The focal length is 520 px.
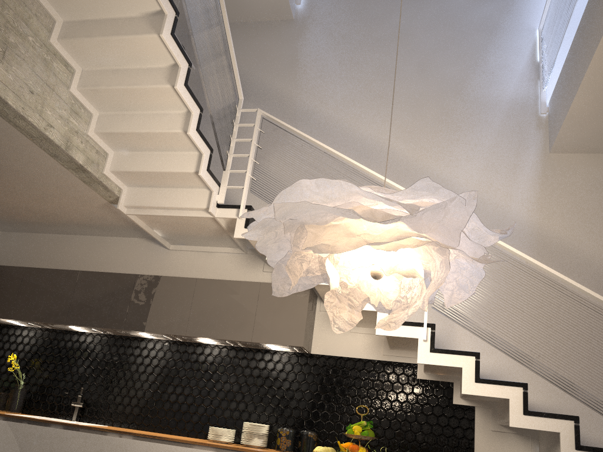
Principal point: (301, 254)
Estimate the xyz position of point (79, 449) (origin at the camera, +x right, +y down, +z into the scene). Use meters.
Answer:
(-1.74, 1.53, 4.10)

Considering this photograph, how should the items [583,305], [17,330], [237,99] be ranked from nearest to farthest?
[583,305] < [237,99] < [17,330]

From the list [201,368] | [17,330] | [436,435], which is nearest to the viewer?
[436,435]

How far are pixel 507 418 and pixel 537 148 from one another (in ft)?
8.30

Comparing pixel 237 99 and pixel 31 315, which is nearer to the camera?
pixel 237 99

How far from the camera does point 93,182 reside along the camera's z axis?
416 cm

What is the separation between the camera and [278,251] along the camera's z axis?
7.42ft

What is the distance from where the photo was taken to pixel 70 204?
471 centimetres

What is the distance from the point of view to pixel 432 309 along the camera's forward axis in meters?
4.52

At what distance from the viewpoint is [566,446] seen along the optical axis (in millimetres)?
3186

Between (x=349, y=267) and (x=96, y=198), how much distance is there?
121 inches

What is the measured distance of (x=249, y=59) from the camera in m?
5.88

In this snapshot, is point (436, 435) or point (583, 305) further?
point (436, 435)

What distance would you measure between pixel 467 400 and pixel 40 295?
396cm

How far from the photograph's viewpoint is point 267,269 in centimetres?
494

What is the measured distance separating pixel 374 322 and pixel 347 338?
375 mm

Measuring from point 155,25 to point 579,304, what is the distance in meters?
3.30

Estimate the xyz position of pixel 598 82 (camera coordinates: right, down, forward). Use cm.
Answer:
(218, -127, 383)

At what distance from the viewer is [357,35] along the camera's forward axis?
224 inches

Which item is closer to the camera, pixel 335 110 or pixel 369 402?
pixel 369 402

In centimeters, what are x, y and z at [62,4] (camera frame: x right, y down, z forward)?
(-158, -165, 344)

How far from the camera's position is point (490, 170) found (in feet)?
15.9

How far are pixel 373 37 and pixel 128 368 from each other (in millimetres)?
4246
